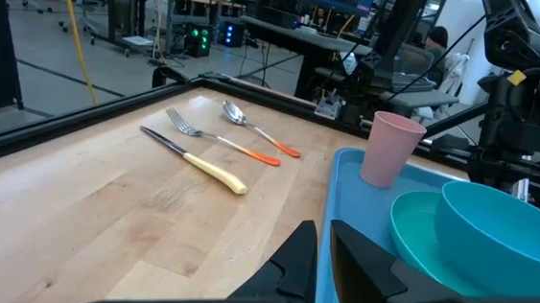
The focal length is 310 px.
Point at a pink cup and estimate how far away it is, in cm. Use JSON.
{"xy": [396, 134], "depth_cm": 47.9}
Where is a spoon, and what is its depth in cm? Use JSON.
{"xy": [232, 111], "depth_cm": 63.4}
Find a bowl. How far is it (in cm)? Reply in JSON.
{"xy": [520, 234], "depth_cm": 40.6}
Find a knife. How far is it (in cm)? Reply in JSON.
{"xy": [219, 173], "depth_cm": 42.3}
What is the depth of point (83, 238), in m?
0.286
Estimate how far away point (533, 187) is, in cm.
72.2
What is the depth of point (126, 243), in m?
0.295
